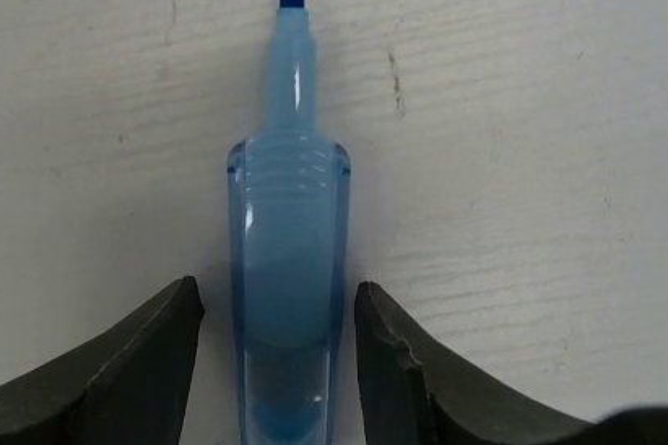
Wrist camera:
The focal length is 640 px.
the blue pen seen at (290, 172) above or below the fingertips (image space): Above.
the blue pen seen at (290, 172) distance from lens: 5 inches.
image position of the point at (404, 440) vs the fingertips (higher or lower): Lower.
